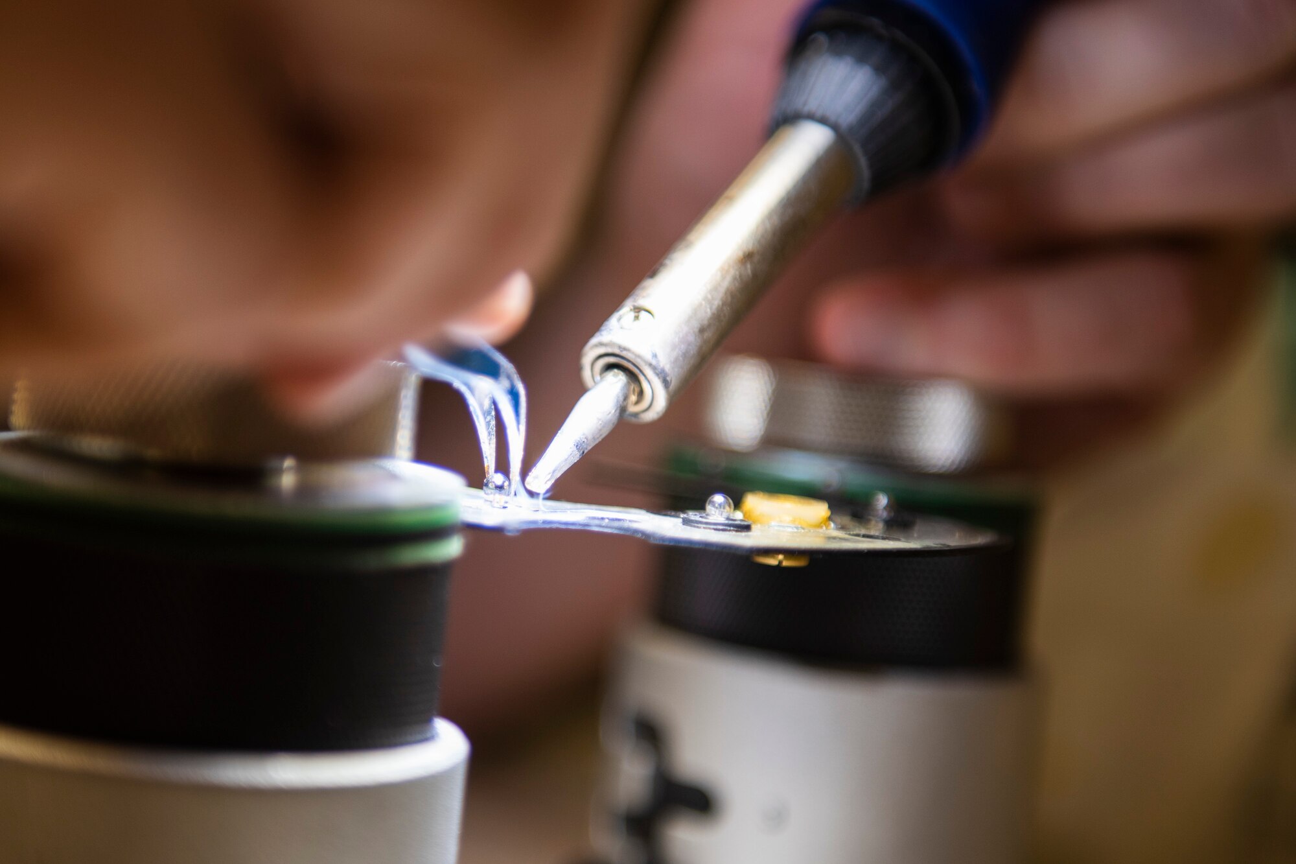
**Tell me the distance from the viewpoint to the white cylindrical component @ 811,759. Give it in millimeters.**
about 191 millimeters

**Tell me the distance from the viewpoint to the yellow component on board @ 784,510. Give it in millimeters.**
about 160 millimeters

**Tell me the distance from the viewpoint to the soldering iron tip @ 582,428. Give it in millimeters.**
about 147 millimeters

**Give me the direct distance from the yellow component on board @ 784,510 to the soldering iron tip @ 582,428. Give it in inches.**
about 0.9 inches

